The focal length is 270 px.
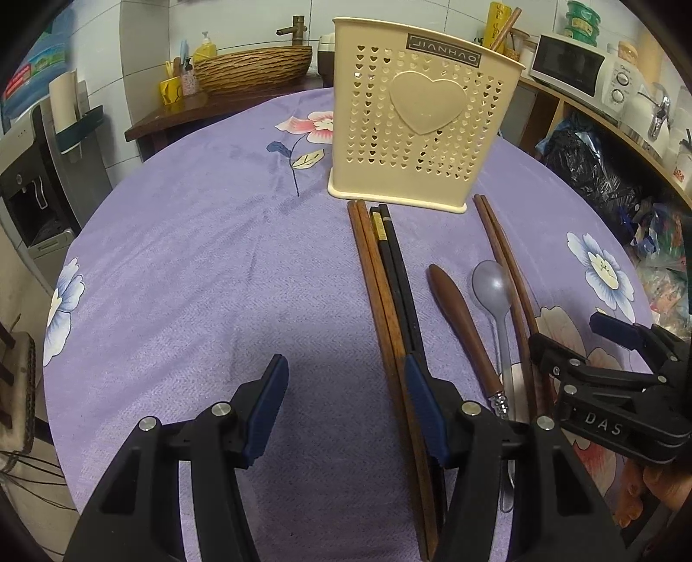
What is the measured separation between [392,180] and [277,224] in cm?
10.2

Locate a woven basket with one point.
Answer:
(255, 69)

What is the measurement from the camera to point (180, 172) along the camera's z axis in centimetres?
24.4

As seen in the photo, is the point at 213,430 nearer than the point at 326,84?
Yes

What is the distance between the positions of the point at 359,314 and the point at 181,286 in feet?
0.39

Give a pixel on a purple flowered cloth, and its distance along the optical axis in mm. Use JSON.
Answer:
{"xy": [186, 268], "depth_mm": 161}

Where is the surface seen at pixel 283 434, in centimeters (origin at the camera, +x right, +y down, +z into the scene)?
(-3.0, 6.8, 11.0)

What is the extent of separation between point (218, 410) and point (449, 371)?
11.7 centimetres

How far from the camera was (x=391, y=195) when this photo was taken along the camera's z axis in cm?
22.2

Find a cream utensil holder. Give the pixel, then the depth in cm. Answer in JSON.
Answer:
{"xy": [422, 130], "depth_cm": 16.7}

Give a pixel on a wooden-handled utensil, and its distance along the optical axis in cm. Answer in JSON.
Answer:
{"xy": [459, 320], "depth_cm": 14.5}

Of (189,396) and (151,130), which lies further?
(151,130)

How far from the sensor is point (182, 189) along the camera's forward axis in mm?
222

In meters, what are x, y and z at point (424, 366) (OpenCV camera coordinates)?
(0.030, 0.030, 0.098)

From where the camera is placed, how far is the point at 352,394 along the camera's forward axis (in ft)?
0.41

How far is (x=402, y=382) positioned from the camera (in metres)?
0.13

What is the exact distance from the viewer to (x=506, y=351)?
14.3cm

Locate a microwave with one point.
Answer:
[575, 65]

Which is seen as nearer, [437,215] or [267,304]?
[267,304]

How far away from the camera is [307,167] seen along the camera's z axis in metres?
0.25

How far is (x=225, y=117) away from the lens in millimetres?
576

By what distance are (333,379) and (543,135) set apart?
1.25 meters
